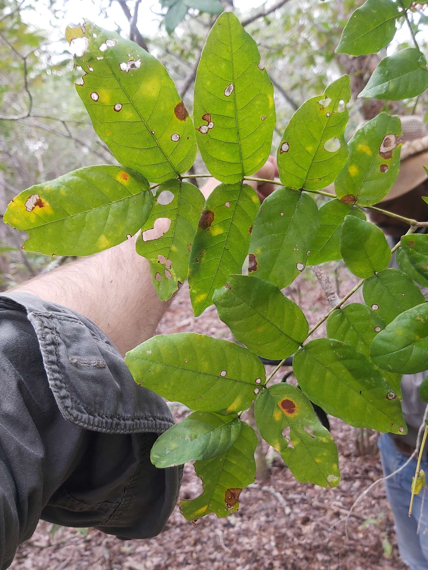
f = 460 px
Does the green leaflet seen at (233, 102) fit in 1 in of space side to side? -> nope
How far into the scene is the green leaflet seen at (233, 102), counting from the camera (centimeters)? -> 26 cm
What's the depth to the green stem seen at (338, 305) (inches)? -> 12 in
